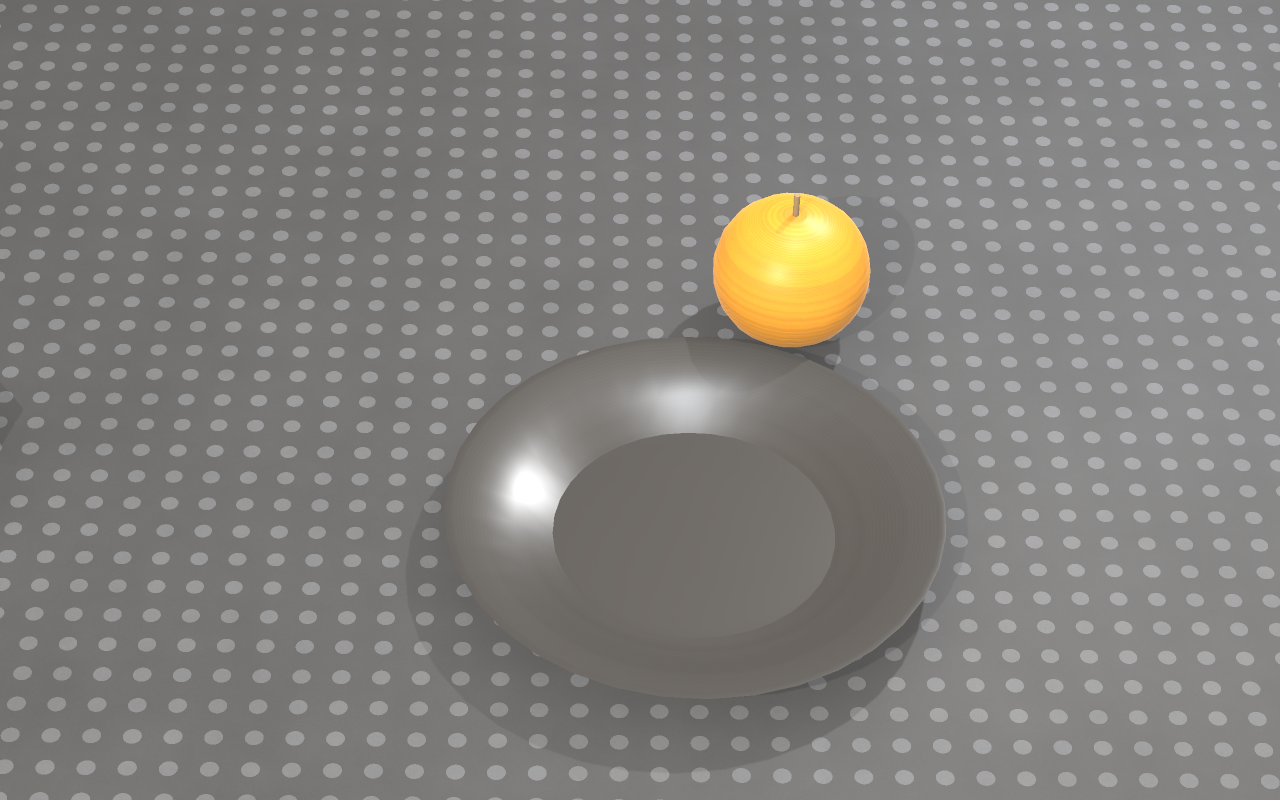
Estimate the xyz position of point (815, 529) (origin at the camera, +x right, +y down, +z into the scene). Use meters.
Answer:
(0.066, 0.049, 1.085)

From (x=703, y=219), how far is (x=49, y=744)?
0.372 metres

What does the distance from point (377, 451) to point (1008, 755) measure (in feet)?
0.897

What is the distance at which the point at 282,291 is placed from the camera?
1181 mm

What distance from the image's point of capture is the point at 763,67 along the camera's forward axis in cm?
129.8

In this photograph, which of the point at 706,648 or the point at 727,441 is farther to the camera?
the point at 727,441

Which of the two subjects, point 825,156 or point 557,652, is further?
point 825,156

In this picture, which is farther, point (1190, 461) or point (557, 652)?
point (1190, 461)

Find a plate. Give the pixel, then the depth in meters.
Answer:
[695,517], 1.088 meters

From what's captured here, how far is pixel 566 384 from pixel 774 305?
8.7 cm

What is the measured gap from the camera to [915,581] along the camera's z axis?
105.0cm

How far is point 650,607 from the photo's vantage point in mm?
1055

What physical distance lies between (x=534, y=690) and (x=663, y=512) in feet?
0.319

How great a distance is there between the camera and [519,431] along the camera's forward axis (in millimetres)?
1106

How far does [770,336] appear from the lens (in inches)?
44.91

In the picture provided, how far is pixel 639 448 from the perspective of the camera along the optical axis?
3.656 ft

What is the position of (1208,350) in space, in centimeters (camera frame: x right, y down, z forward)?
(23.0, -2.0, 116.8)

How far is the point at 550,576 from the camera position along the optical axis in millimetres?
1061
